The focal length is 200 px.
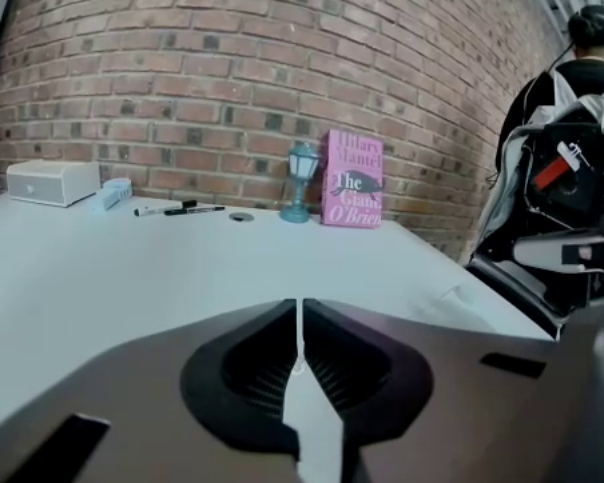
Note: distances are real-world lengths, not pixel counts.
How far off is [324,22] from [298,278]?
600mm

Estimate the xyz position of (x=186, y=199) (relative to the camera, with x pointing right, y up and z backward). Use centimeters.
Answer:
(-30.1, 10.2, -47.2)

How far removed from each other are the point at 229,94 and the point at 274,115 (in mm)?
122

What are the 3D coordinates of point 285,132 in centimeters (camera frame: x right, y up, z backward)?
(-4.1, 26.9, -45.1)

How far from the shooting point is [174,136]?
391 millimetres

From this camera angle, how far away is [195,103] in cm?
36.6

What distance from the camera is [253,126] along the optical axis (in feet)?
1.394

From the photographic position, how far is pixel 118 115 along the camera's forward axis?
1.065 feet

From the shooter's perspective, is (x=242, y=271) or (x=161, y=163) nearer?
(x=242, y=271)

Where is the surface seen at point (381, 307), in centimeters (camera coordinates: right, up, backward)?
(10.6, -9.1, -26.4)

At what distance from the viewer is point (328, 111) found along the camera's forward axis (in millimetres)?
446

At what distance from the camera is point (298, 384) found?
0.530 feet

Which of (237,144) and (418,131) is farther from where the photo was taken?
(418,131)

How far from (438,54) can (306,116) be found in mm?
531

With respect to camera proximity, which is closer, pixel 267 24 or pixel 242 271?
pixel 242 271

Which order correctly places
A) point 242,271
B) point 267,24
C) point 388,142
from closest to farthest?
point 242,271 < point 267,24 < point 388,142

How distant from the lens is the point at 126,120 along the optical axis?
0.337 m

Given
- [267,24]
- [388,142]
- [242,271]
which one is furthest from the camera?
[388,142]

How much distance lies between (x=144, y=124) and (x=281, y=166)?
36.3 cm

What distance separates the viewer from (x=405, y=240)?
0.483 metres

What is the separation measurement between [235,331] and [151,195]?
21.42 inches

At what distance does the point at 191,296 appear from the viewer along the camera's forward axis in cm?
21.9

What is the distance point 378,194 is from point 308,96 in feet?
1.020
